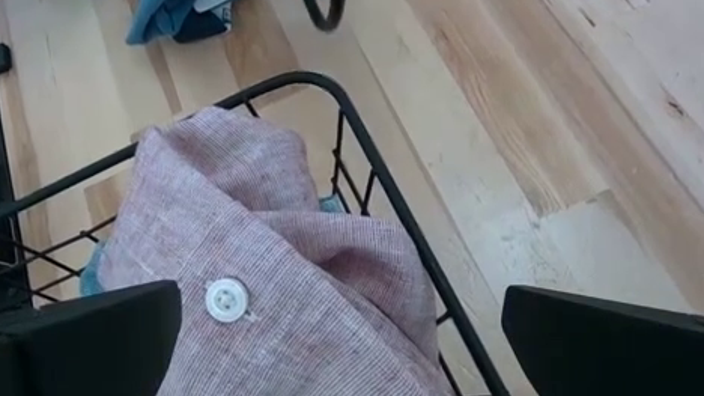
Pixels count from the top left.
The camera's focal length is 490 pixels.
For my lab report, what is the width of the glossy white button in millimeters?

13 millimeters

